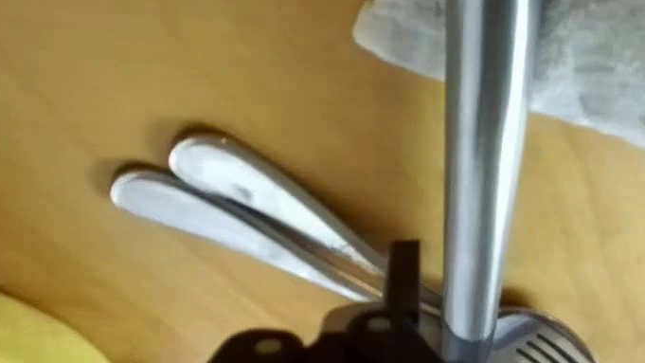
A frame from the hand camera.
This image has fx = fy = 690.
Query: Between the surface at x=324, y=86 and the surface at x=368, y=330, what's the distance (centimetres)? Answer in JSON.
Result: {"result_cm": 8.7}
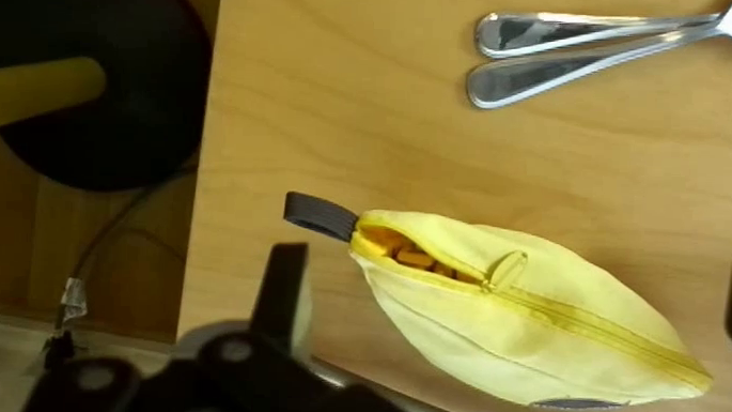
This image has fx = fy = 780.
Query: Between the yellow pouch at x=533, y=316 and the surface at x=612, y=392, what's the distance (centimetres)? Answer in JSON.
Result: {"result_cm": 5.9}
